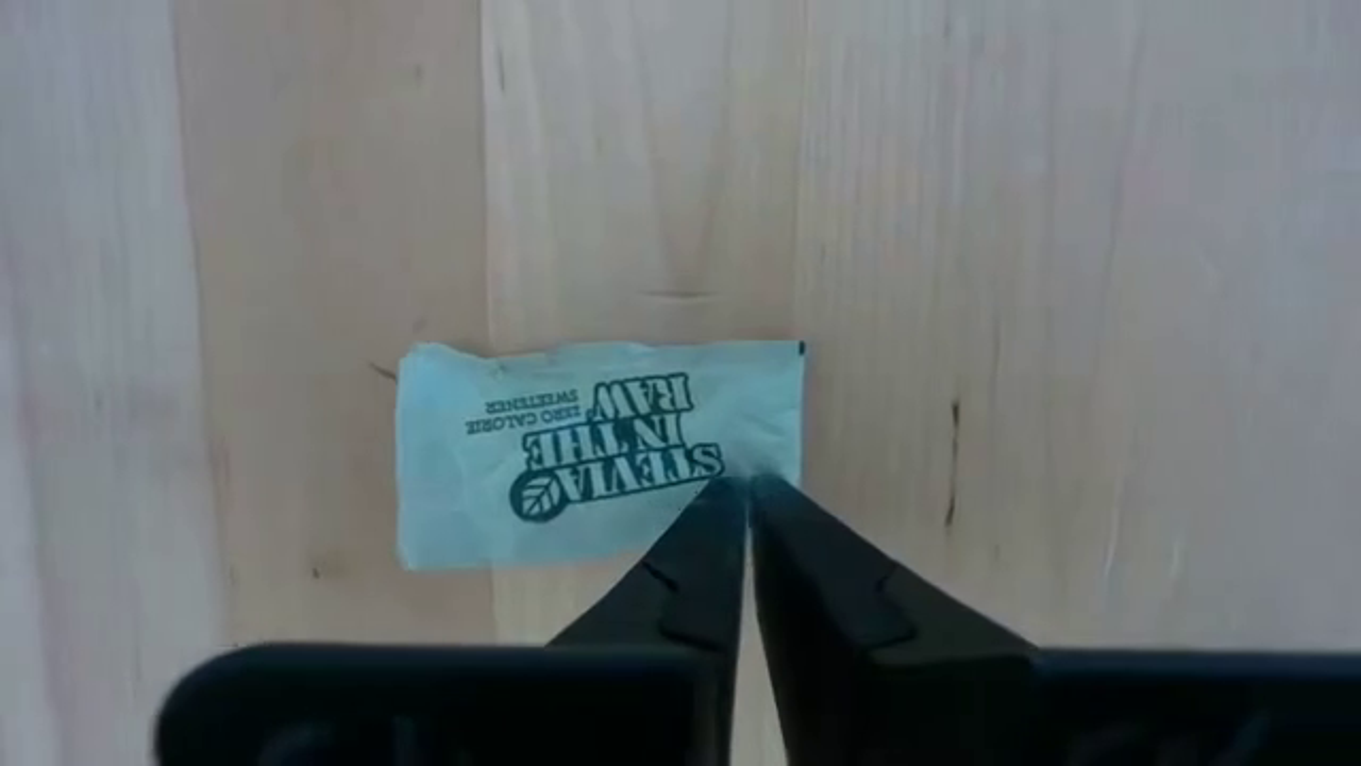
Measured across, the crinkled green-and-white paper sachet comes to three centimetres.
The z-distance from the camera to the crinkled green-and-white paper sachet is ten centimetres.
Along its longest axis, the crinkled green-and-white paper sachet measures six centimetres.
